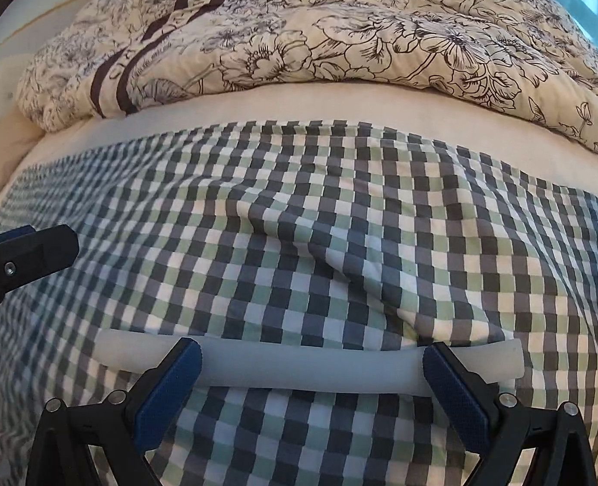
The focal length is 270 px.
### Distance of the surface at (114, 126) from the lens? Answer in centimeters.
~31.0 cm

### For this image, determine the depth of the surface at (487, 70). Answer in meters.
~0.185 m

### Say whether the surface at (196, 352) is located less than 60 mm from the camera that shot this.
No

